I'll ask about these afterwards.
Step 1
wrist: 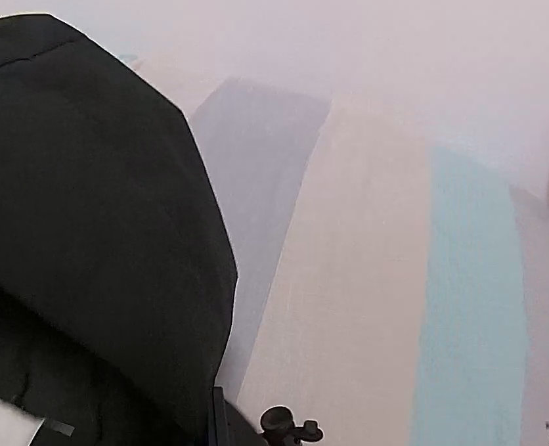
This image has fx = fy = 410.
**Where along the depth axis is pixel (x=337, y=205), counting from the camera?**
42.5 cm.

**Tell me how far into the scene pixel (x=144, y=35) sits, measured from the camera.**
58.8 cm.

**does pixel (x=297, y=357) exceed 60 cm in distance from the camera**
No.

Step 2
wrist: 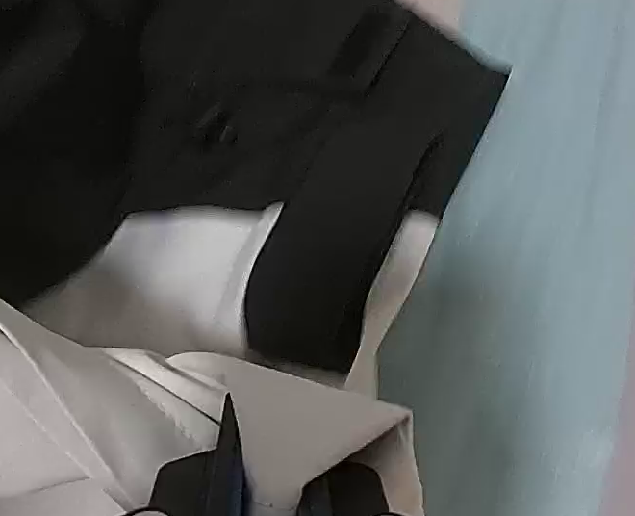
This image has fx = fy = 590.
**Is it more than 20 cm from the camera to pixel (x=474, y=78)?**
Yes.

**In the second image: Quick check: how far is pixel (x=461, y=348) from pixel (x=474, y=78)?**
14.7 cm.

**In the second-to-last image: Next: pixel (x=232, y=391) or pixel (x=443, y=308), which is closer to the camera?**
Pixel (x=232, y=391).

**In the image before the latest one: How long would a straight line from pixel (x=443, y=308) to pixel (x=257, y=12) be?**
46.7 cm.

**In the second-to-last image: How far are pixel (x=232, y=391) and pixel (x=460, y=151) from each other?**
51.0 cm.

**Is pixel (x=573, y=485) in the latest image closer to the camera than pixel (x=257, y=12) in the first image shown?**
Yes.

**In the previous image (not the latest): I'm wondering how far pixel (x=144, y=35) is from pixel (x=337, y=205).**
42.6 cm.

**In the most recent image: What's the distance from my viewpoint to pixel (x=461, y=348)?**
29.0 cm.

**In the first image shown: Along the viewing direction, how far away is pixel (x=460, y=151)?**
58.3 cm.

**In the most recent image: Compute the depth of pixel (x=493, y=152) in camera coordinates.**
31.6 cm.

